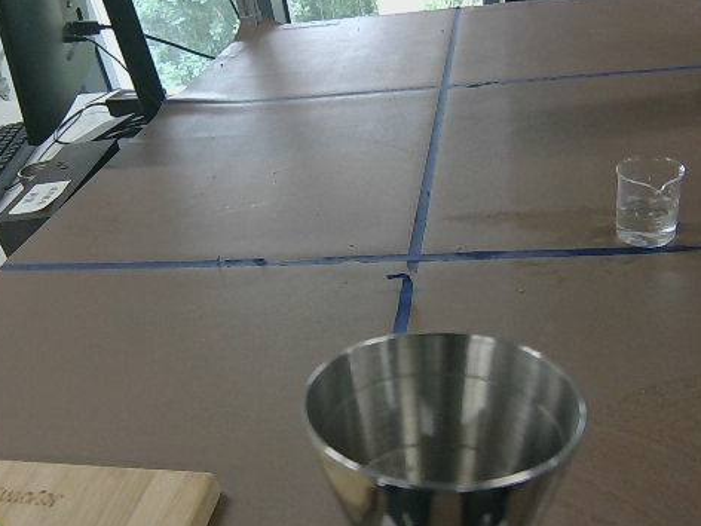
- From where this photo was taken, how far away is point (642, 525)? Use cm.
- 34.1 cm
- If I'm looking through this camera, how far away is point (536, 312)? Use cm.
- 49.1 cm
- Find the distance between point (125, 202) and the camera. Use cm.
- 75.0 cm
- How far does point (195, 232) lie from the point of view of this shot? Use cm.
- 67.0 cm
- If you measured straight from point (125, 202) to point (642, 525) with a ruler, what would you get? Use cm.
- 59.6 cm
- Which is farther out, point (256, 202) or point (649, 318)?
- Point (256, 202)
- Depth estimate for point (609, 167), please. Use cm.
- 65.4 cm
